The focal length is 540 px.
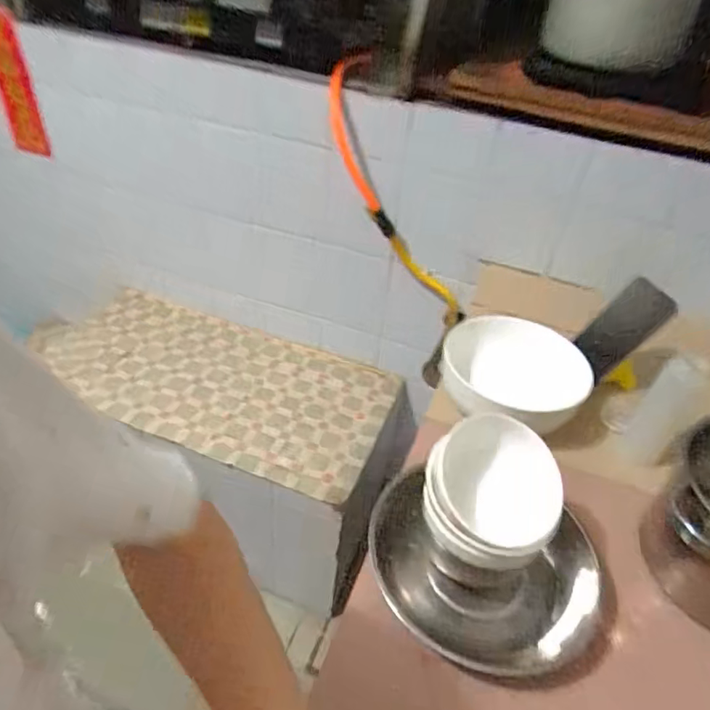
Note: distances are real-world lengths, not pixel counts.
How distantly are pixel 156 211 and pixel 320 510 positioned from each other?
812 mm

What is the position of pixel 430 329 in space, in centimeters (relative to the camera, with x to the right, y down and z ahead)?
(16.2, -5.4, 116.3)

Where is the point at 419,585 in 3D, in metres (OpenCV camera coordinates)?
(0.063, 0.223, 0.522)

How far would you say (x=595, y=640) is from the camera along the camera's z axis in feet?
1.508

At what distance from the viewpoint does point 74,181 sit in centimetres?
131.9

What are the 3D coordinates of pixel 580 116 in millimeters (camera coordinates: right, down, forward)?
(338, -358, 810)

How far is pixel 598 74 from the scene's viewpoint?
0.833 m

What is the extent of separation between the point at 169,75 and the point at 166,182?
0.776 feet

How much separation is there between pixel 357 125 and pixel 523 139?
30.7cm

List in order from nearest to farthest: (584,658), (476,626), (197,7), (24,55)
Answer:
(584,658)
(476,626)
(197,7)
(24,55)

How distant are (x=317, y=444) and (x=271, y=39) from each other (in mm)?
742

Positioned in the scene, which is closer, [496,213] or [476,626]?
[476,626]

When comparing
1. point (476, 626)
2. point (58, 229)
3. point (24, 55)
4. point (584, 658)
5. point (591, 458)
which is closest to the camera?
point (584, 658)

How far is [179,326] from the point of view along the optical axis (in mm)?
1377

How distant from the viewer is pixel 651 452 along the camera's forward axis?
0.641 m

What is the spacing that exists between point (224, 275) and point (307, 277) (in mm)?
216

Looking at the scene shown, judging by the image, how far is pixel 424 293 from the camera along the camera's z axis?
112.9 cm

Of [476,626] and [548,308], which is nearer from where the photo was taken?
[476,626]

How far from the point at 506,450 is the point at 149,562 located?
332mm

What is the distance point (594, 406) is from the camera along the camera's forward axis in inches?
28.92

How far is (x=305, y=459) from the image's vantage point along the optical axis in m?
1.066

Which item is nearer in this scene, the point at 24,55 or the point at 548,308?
the point at 548,308

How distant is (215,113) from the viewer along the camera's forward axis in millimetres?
1094
